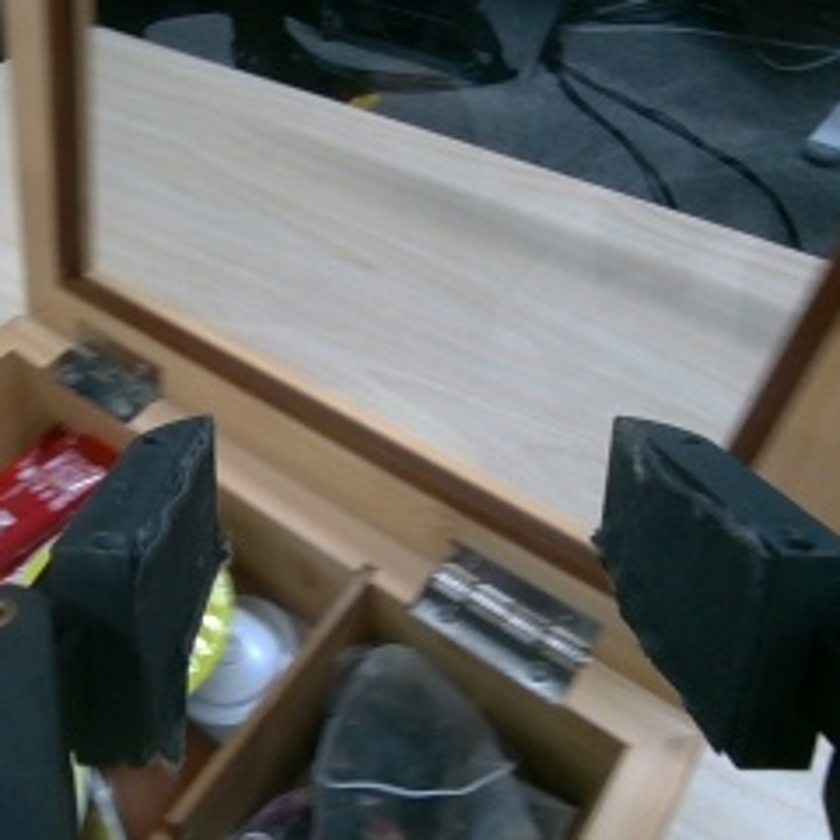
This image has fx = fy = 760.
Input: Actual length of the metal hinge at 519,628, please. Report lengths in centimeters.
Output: 3.8 centimeters
